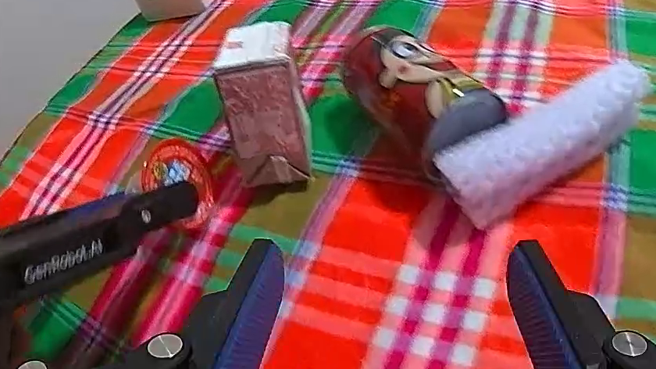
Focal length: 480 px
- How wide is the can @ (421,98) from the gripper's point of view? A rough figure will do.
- That'd be about 0.05 meters.
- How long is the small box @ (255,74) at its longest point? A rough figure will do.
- Roughly 0.08 meters.
